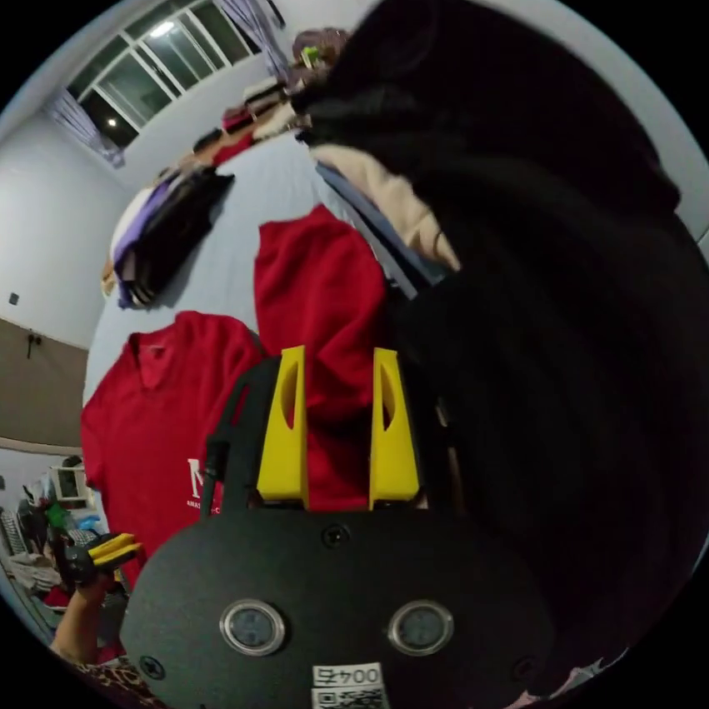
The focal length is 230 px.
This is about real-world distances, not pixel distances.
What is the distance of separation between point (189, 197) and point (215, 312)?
28.4 cm

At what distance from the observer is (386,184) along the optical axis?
12.6 centimetres

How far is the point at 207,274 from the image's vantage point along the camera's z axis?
33.1 cm

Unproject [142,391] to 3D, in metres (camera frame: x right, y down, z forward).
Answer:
(-0.371, 0.061, 0.299)

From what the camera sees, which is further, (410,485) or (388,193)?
(388,193)

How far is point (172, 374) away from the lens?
0.923 ft

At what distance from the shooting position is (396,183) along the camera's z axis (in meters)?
0.12

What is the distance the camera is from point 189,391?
266 millimetres

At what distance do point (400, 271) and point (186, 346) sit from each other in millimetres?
296

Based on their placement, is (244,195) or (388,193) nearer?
(388,193)

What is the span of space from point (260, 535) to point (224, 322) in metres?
0.28

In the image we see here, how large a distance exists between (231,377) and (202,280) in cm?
20.7

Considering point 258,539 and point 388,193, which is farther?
point 388,193

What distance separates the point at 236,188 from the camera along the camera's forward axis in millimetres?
395

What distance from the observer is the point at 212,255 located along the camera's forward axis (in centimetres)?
34.2

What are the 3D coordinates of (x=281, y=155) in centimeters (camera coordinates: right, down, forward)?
(-15.7, -44.7, 39.3)

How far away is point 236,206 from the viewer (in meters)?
0.37

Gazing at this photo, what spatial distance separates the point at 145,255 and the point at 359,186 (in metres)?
0.42

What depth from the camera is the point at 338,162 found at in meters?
0.16

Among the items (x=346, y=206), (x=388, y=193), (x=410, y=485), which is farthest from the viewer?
(x=346, y=206)

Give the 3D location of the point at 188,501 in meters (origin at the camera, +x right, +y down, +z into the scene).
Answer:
(-0.225, 0.201, 0.227)

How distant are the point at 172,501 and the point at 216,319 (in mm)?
278

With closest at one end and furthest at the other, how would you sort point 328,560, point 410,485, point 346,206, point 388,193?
point 328,560 < point 410,485 < point 388,193 < point 346,206
